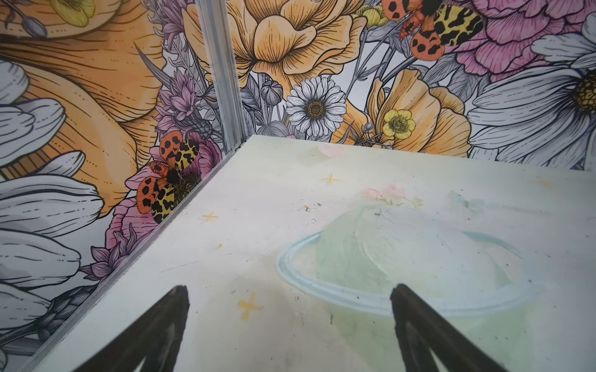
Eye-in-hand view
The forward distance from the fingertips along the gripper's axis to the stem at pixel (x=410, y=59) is 33.9 centimetres.
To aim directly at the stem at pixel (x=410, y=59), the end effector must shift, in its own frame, up.
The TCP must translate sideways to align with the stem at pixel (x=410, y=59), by 21.0 centimetres to the right.
